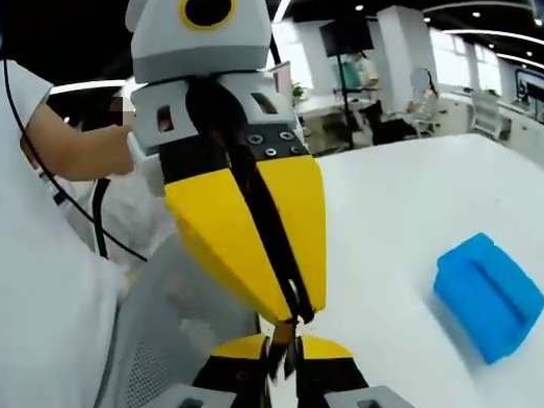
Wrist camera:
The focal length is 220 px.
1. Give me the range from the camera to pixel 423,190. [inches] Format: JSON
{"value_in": 17.0}
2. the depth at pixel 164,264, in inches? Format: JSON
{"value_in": 9.7}
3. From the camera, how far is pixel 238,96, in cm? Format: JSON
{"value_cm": 10.7}
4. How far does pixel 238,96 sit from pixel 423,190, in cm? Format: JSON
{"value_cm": 49.7}
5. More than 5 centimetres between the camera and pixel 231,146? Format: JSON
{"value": true}
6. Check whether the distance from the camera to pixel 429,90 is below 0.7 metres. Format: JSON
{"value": false}
